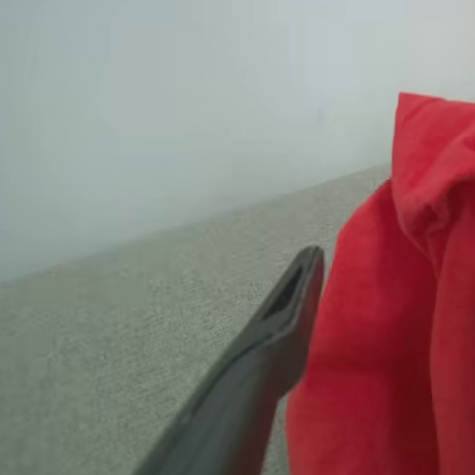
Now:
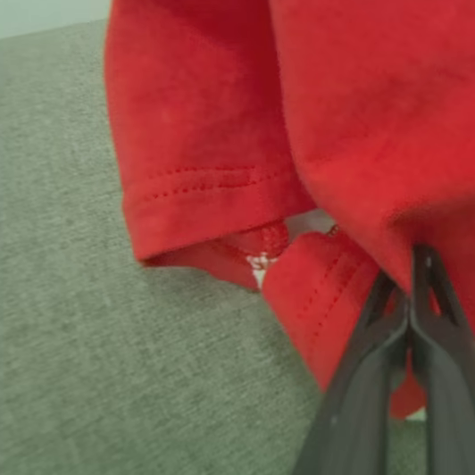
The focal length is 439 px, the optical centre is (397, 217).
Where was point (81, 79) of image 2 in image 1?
[212, 316]
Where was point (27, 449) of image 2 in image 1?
out of view
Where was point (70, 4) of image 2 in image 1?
[175, 191]
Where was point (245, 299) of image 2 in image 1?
out of view
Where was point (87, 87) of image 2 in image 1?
[218, 326]
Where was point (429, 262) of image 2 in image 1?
out of view
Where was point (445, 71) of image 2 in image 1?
out of view
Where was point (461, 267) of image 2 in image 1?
out of view
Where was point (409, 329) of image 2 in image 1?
out of view
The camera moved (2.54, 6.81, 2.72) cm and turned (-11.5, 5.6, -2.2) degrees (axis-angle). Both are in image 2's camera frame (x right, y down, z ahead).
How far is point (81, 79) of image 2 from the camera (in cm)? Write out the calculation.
In image 1: (212, 316)
Lens distortion: too large to triangulate
Estimated depth: about 20.4 cm
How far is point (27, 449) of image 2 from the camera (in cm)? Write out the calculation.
In image 1: out of view, so can't triangulate
Estimated depth: about 9.5 cm
